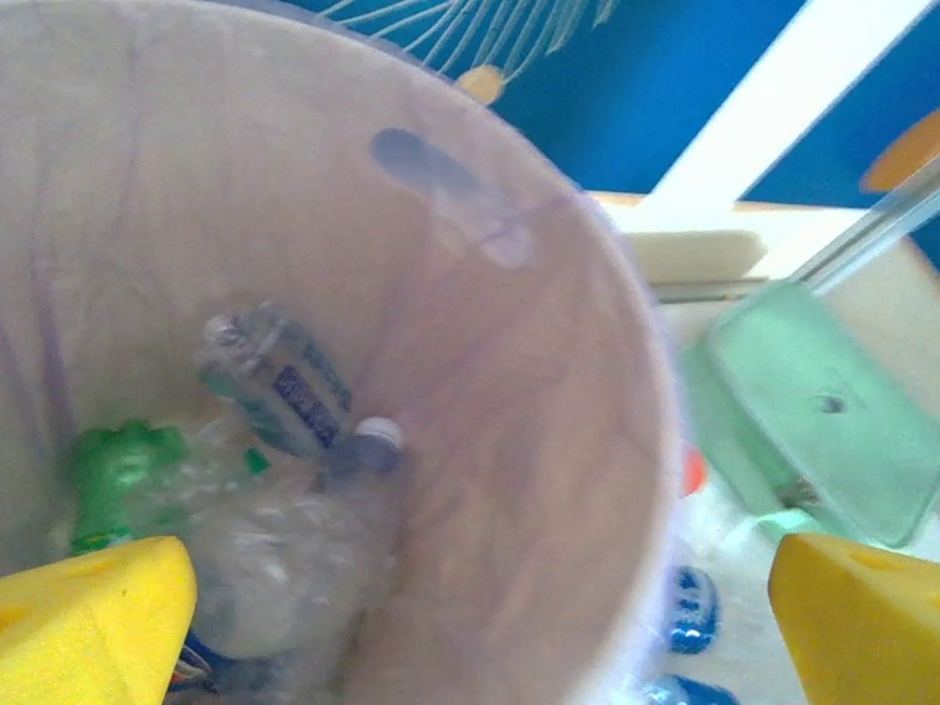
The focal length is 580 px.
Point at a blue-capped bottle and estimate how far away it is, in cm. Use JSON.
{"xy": [693, 632], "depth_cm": 41.7}
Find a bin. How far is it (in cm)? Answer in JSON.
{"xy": [203, 154], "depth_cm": 25.2}
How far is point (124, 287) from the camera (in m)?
0.283
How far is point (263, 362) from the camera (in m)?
0.326
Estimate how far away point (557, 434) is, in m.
0.238
